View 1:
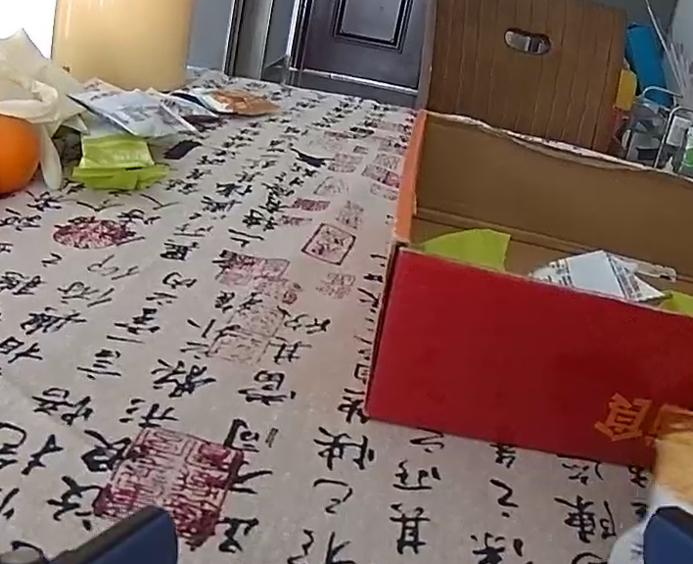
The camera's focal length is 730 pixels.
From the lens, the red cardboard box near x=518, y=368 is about 24.9cm away.
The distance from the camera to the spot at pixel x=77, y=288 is 32.0cm.
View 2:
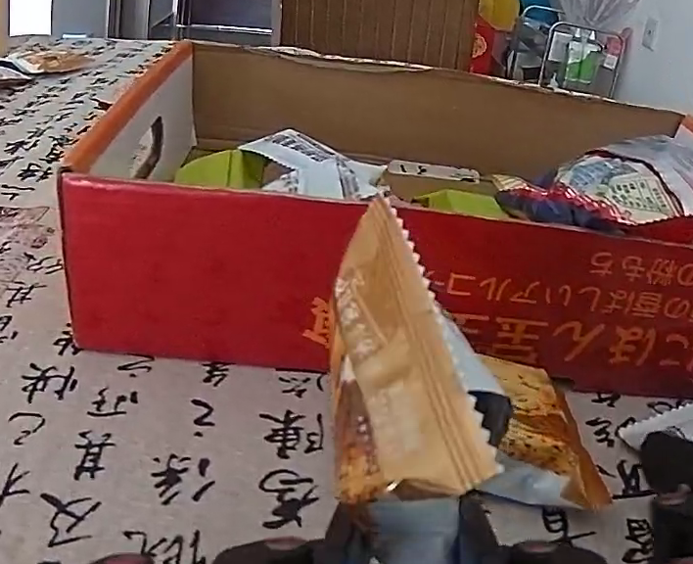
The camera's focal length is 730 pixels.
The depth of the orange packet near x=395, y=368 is 11.6cm.
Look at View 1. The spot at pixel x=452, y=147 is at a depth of 44.5cm.
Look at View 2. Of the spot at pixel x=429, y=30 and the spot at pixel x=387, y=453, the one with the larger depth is the spot at pixel x=429, y=30.
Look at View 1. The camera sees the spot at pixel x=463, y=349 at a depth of 24.8cm.
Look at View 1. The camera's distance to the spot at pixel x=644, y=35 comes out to 254.6cm.
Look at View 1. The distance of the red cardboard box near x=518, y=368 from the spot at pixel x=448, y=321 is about 3.1cm.
